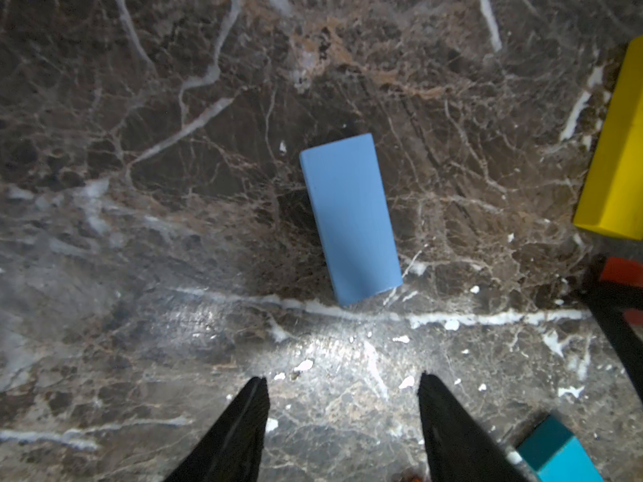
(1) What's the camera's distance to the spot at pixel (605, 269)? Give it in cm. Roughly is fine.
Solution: 13
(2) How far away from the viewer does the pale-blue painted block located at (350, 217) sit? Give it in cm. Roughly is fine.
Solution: 11
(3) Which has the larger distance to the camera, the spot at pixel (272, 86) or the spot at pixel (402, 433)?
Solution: spot at pixel (402, 433)
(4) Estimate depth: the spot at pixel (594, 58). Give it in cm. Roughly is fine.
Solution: 12
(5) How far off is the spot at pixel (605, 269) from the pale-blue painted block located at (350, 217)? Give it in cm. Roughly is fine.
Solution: 14
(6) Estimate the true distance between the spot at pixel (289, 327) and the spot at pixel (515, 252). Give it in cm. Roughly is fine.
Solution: 12
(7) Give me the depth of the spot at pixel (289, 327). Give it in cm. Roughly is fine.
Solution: 13
